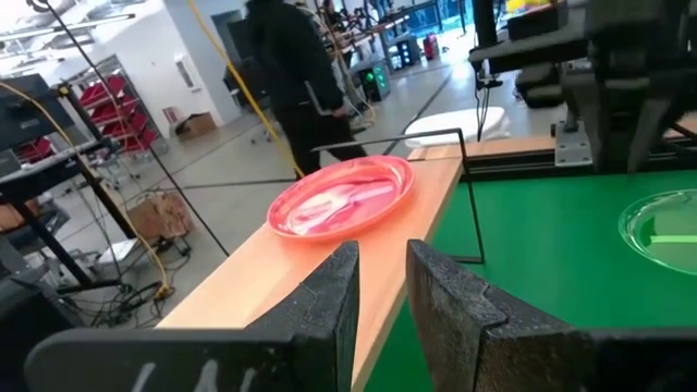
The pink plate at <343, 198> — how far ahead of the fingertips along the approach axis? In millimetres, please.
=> 246
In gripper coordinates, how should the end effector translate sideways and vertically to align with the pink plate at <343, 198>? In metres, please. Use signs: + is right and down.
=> [-0.019, 0.068]
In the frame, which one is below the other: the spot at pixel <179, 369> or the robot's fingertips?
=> the spot at pixel <179, 369>
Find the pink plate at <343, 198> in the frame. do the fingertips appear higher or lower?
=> lower
